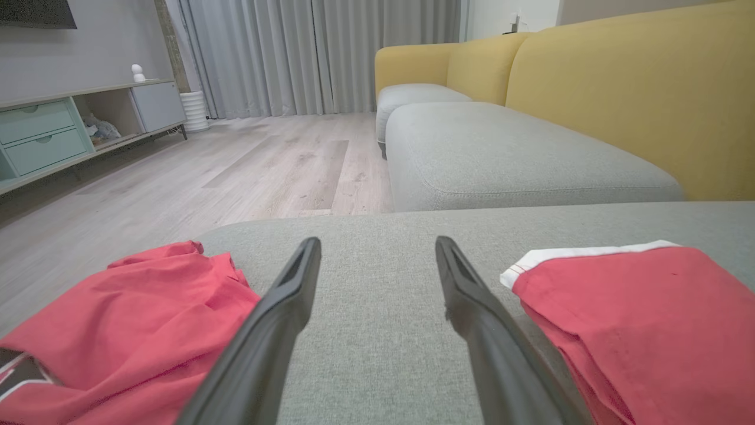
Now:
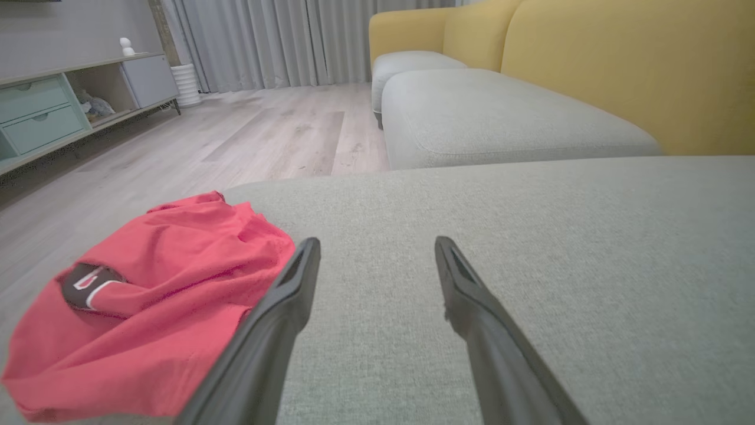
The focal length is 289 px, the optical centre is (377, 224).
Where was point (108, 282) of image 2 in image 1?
[25, 382]
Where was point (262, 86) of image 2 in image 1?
[269, 113]
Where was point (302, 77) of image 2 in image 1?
[309, 105]
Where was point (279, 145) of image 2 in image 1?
[281, 173]
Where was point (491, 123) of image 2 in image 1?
[500, 160]
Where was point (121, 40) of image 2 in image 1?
[133, 66]
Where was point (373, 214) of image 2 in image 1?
[372, 274]
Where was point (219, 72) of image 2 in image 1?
[228, 99]
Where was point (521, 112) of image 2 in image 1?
[532, 149]
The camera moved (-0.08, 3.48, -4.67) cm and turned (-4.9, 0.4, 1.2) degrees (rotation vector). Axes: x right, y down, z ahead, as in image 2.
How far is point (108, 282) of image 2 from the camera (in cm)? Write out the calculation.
Match in image 1: (25, 382)
Lens distortion: too large to triangulate
Depth by eye ≈ 18.4 cm
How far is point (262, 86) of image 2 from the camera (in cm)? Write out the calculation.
Match in image 1: (269, 113)
Lens distortion: small
Without the rotation = (269, 113) rotated by (4.9, -0.4, -1.2) degrees = (260, 86)
Disparity in x = 260 − 262 = -2 px, too small to triangulate
Depth by eye ≈ 339.7 cm
